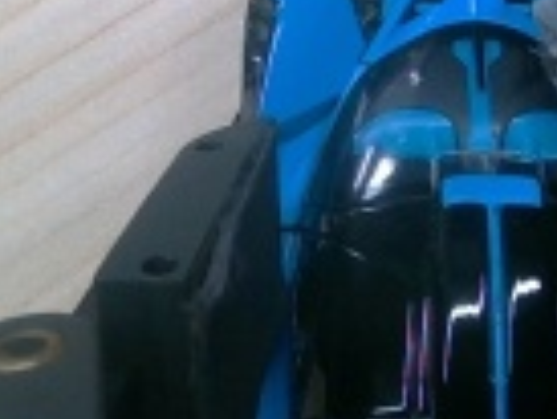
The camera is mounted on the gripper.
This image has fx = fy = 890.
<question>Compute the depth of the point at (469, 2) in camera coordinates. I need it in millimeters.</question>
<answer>110 millimeters</answer>
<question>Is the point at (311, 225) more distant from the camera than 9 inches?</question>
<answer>no</answer>
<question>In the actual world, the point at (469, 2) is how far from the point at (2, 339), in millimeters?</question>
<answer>70 millimeters</answer>
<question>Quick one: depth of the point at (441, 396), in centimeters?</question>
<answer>8.1 centimeters</answer>
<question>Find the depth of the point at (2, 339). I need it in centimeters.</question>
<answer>7.2 centimeters</answer>
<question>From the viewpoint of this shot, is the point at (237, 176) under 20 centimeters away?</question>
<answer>yes</answer>
